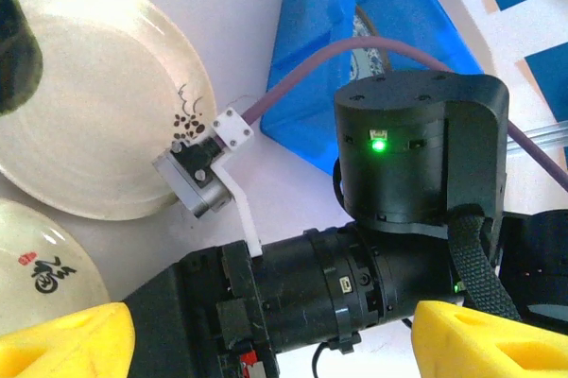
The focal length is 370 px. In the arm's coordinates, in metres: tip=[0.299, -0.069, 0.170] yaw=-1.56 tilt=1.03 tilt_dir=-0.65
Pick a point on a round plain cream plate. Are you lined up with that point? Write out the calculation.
Round plain cream plate: at (29, 275)
Going straight down, the gripper lands at: (71, 307)
Gap right in the image ≈ -0.022 m
Gap up in the image ≈ 0.016 m
Image right, in the arm's axes = (cos(yaw), sin(yaw)) = (cos(-1.56), sin(-1.56)) = (0.011, -1.000)
Image up, in the arm's axes = (-sin(yaw), cos(yaw)) = (1.000, 0.011)
Move = gap right × image right + gap up × image up = -0.022 × (0.011, -1.000) + 0.016 × (1.000, 0.011) = (0.016, 0.022) m
Goal = tip + move = (0.299, -0.069) + (0.016, 0.022) = (0.315, -0.047) m
Distance to move = √(0.016² + 0.022²) = 0.027 m
Lined up (within 0.02 m)? 0.027 ≥ 0.02, so no
